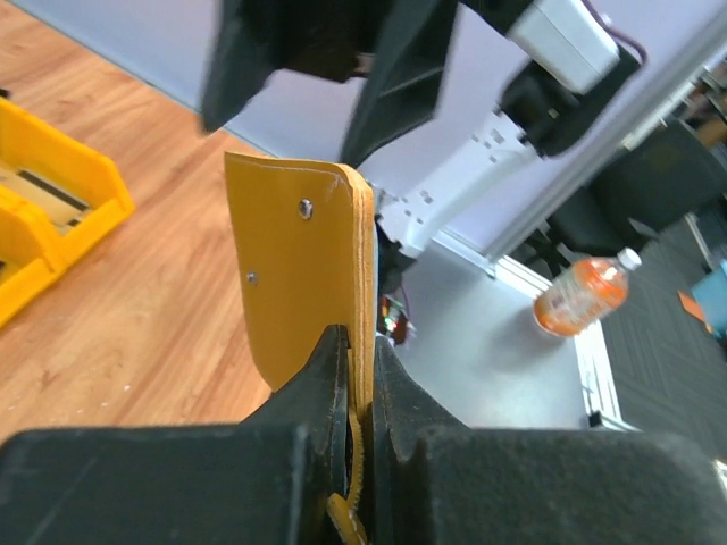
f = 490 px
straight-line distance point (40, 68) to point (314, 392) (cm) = 83.4
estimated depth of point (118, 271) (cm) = 56.9
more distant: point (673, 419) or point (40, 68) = point (673, 419)
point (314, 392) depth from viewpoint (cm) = 9.4
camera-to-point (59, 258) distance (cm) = 50.1
